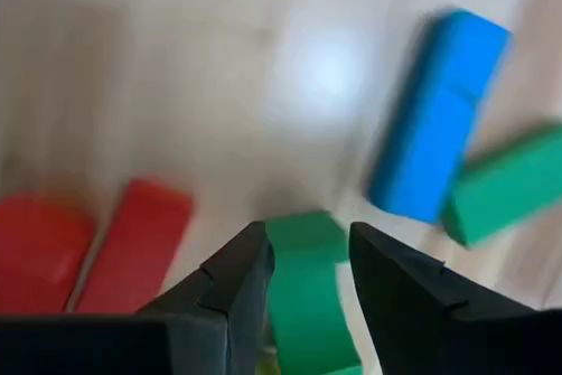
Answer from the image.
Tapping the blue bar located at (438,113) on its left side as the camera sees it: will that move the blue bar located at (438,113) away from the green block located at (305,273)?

yes

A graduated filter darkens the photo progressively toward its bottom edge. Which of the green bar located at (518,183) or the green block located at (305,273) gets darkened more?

the green block

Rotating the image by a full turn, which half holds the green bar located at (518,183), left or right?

right

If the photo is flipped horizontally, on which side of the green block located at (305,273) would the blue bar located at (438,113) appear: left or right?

left

